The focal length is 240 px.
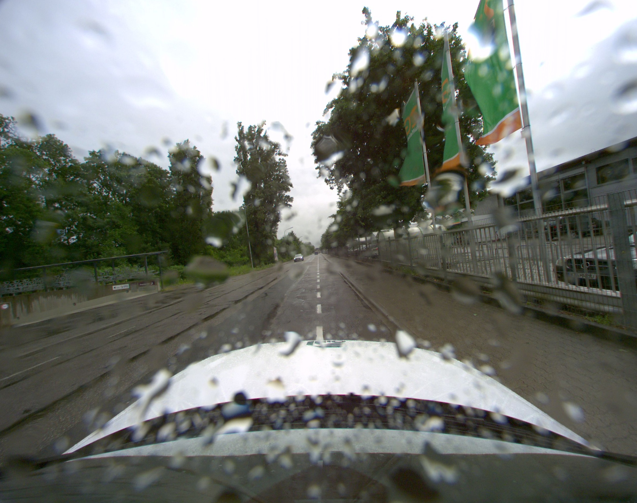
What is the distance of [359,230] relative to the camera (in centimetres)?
2289

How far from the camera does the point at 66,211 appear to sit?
116ft

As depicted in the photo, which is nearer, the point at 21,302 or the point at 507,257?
the point at 507,257

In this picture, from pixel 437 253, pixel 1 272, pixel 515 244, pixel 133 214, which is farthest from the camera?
pixel 133 214

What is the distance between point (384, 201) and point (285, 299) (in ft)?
22.7

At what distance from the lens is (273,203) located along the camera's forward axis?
156 feet

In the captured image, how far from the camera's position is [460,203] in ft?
41.5

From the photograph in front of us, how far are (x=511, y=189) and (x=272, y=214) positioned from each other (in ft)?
122

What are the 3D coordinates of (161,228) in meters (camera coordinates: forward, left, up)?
(48.10, 32.50, 4.25)

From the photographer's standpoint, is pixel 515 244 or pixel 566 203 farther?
pixel 566 203

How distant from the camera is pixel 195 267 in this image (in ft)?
159

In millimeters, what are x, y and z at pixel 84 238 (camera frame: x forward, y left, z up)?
(34423, 34502, 1705)

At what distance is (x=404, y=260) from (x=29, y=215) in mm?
39430

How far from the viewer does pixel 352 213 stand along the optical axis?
20.9 m

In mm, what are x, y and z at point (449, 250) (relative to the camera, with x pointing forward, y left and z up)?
(7126, -3794, -19)

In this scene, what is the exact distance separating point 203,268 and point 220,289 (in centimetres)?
4701

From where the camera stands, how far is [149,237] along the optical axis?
4071cm

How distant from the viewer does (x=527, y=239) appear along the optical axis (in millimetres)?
4379

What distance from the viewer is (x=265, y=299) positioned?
8.23 m

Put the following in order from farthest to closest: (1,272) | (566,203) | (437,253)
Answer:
(1,272)
(566,203)
(437,253)

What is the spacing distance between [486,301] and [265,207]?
4358cm

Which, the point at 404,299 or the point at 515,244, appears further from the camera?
the point at 404,299

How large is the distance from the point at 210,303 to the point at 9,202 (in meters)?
33.0
